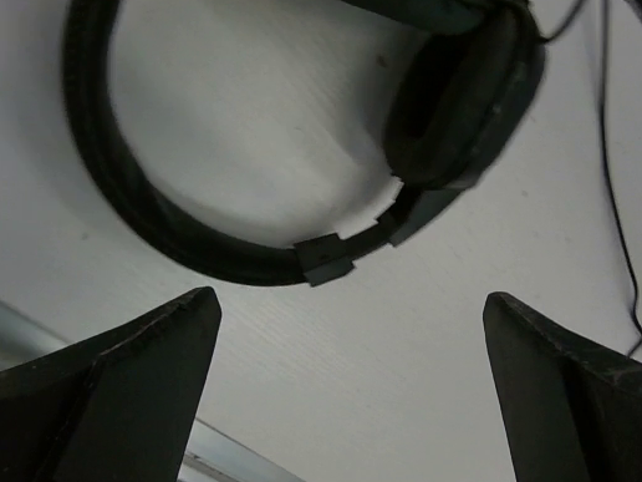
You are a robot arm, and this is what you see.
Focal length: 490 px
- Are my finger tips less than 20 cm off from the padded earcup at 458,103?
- yes
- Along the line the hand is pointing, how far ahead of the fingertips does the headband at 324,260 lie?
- 6.4 cm
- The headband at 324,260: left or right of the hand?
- left
